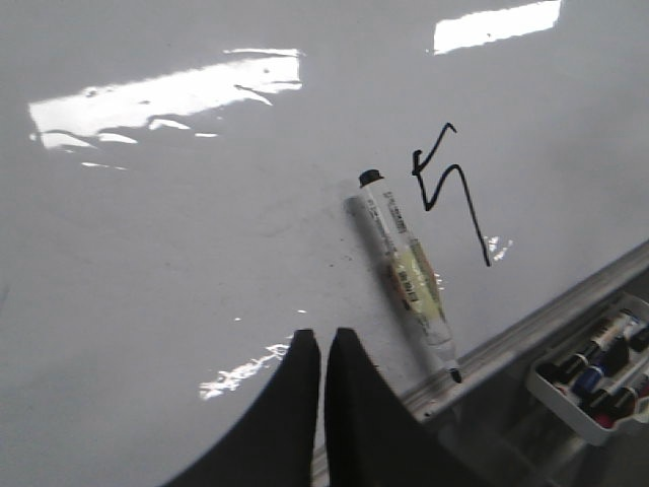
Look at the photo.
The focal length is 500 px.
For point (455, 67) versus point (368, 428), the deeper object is point (455, 67).
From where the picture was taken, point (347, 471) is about 68 millimeters away.
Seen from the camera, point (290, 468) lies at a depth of 64 millimeters.
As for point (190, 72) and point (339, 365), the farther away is point (190, 72).
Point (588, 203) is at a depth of 409 millimeters.
